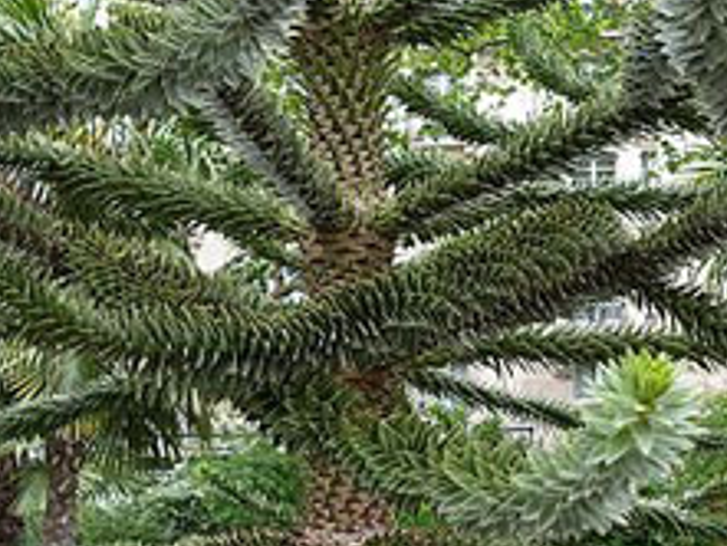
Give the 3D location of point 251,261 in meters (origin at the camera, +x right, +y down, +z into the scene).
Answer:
(-0.24, -0.02, 3.18)

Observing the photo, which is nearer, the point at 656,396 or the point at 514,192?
the point at 656,396

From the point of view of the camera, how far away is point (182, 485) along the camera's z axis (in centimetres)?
2227

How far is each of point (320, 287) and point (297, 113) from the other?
671 millimetres

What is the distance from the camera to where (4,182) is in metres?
2.01

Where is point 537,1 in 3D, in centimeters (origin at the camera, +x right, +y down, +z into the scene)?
(27, -41, 220)

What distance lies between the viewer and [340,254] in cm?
199

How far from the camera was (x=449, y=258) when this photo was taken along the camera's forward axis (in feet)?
5.69

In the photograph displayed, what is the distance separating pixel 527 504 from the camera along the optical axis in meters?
1.11

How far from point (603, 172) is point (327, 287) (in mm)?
1213

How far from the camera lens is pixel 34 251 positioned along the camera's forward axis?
68.2 inches

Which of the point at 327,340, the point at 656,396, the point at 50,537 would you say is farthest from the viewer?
the point at 50,537

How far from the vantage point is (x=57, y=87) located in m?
1.47

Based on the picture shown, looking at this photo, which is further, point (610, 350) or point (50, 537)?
point (50, 537)

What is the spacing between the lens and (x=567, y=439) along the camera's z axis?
110 centimetres

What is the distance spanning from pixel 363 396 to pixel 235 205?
0.34 metres

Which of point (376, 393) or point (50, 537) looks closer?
point (376, 393)

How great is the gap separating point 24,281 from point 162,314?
251mm

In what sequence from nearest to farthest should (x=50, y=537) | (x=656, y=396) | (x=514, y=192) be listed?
(x=656, y=396) → (x=514, y=192) → (x=50, y=537)

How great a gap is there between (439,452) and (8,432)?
151 cm

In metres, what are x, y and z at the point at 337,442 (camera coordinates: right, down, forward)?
(-0.03, 0.20, 1.69)

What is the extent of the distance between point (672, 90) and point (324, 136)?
1.91 feet

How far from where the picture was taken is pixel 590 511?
1.07 m
